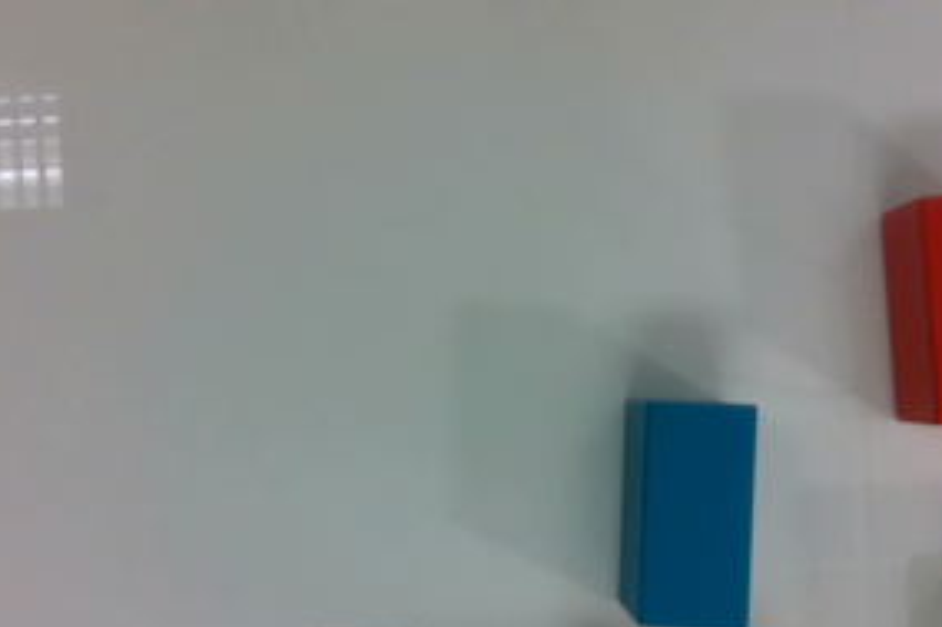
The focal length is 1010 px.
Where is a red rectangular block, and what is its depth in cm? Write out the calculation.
Location: (937, 237)
Edge pixels: (937, 197), (937, 422)
Span in pixels = 422 - 197 = 225 px
Physical span ≈ 5.8 cm
Depth = focal length × physical span / span in pixels = 1010 × 5.8 / 225 = 26.0 cm
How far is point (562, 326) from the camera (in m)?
0.291
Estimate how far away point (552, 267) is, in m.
0.290
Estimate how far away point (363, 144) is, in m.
0.288
